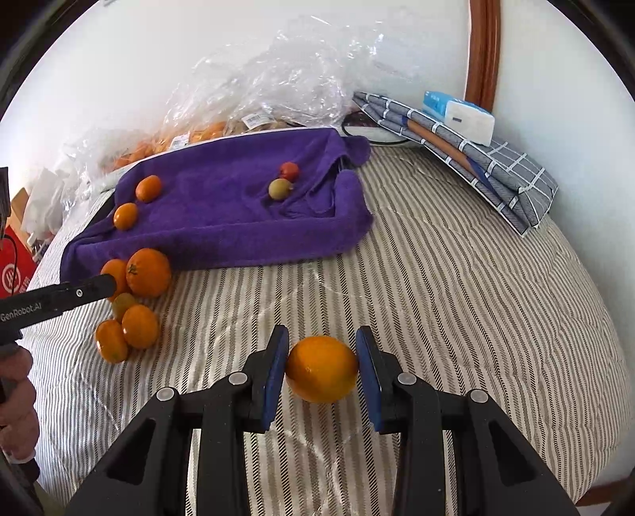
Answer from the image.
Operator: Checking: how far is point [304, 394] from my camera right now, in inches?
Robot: The camera is 4 inches from point [304, 394].
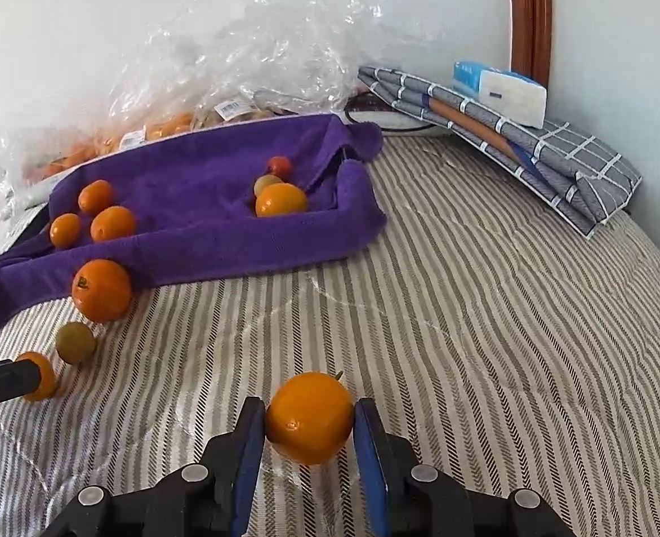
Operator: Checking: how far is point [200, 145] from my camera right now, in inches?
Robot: The camera is 14 inches from point [200, 145].
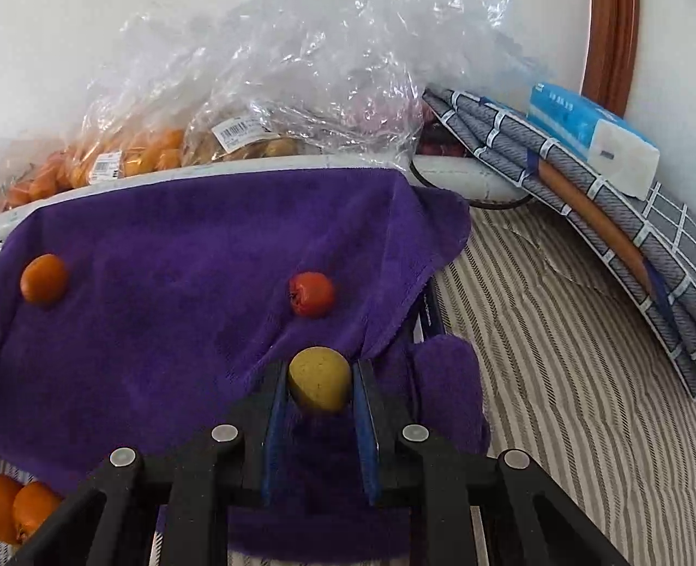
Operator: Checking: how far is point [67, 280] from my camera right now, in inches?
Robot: The camera is 7 inches from point [67, 280].
